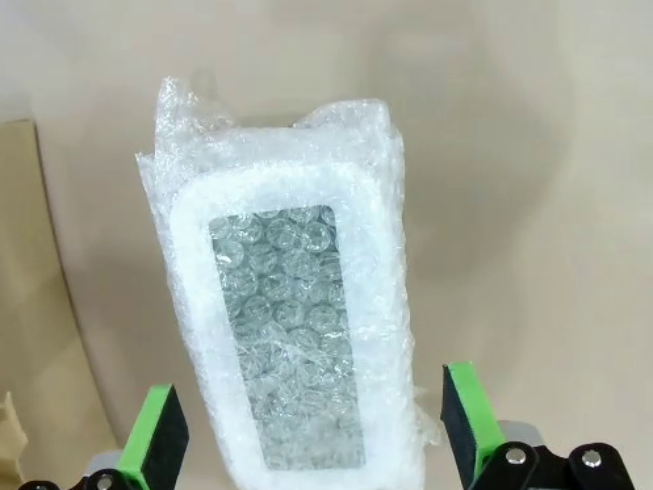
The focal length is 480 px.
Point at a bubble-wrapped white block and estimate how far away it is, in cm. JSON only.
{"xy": [277, 221], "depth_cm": 14.5}
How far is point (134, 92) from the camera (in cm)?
19.3
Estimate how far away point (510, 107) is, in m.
0.18
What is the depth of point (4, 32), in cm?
18.7
